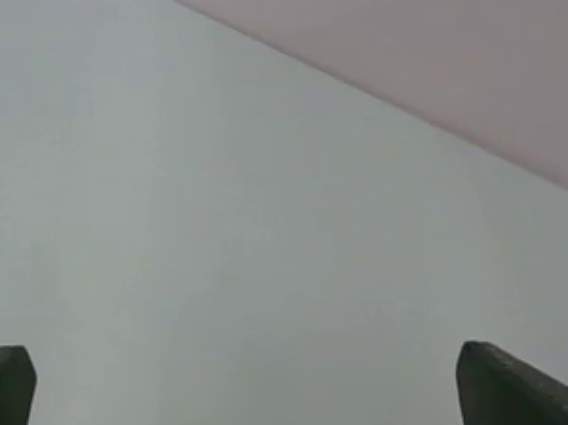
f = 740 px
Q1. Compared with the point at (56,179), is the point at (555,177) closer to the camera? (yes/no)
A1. No.

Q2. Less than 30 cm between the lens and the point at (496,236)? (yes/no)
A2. No.

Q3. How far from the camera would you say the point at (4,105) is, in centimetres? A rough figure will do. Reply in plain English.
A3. In camera coordinates, the point at (4,105) has a depth of 48 cm.

